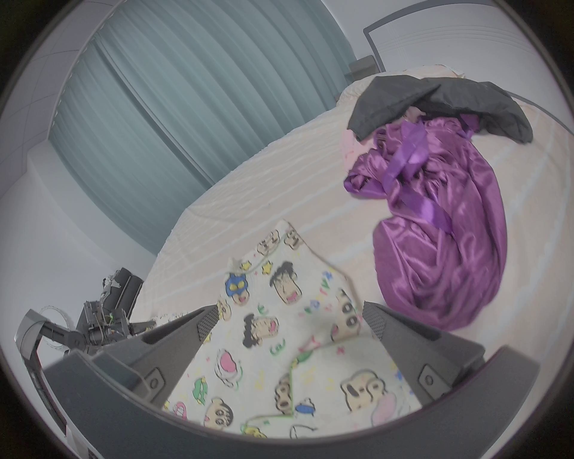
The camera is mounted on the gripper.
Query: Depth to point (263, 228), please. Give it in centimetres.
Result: It's about 32.5 centimetres away.
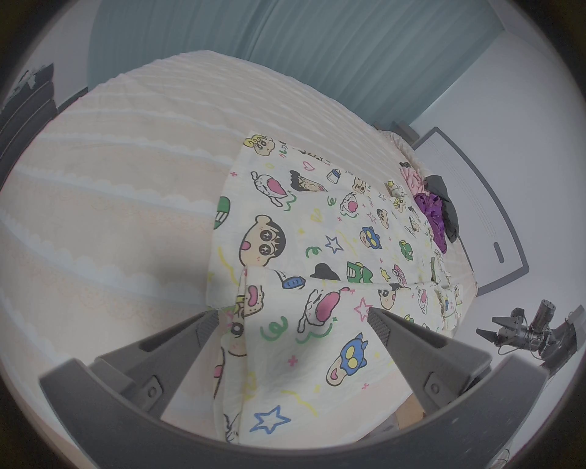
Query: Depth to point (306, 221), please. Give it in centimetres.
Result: It's about 18.3 centimetres away.
